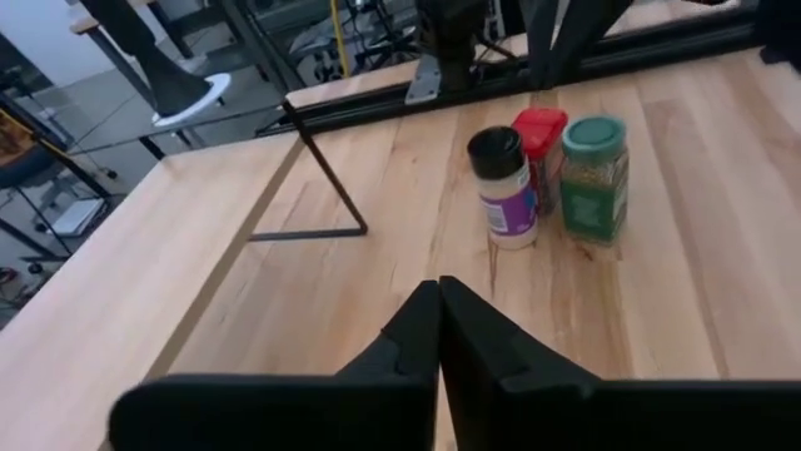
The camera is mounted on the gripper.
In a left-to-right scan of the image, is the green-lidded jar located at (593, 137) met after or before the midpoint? after
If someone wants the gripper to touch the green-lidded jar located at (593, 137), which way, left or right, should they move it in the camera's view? right
